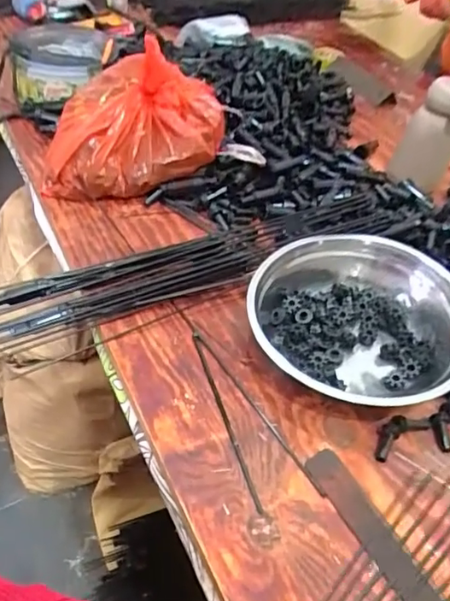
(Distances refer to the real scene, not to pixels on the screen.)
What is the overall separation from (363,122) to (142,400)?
0.827 m

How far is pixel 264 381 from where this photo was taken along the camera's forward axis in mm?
568

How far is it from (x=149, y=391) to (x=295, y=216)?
36.2 cm

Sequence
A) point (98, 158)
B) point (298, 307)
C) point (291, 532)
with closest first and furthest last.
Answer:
point (291, 532) < point (298, 307) < point (98, 158)

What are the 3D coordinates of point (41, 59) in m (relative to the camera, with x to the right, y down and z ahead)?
(-0.321, -0.406, 0.959)

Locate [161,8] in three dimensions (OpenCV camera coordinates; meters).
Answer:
(-0.174, -0.721, 1.478)

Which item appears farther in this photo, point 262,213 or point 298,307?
point 262,213

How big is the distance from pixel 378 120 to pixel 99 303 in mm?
783

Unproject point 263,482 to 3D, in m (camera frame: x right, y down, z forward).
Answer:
(0.035, 0.168, 0.478)

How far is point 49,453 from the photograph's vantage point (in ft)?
3.723

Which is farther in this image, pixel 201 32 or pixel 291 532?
pixel 201 32

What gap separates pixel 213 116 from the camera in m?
0.831

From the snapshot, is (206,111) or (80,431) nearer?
(206,111)

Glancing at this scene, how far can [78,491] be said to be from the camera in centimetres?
120.0

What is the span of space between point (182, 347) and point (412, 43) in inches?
71.74

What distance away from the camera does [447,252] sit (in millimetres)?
763

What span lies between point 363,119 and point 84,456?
2.911ft

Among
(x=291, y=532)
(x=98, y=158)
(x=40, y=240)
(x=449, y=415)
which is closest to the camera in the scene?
(x=291, y=532)

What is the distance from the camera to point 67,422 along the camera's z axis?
1.063 meters

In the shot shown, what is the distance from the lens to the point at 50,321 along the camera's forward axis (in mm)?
579

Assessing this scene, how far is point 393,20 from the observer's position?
6.170 feet

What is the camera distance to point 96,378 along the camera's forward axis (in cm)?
97.7

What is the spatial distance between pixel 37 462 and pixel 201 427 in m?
0.813
